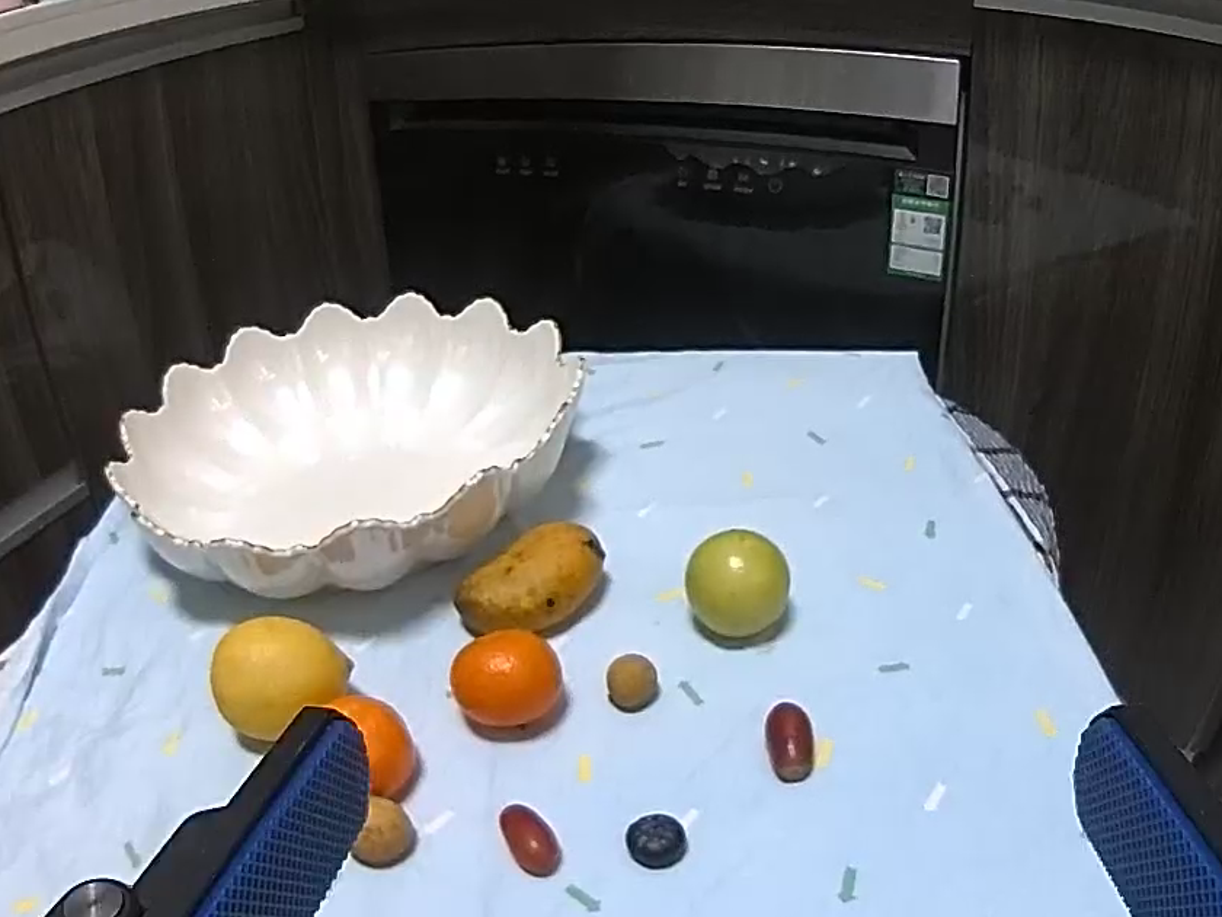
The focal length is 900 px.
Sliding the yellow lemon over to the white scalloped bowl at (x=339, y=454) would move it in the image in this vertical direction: up.
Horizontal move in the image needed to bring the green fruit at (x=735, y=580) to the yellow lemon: left.
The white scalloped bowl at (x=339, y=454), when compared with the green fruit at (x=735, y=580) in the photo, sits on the left.
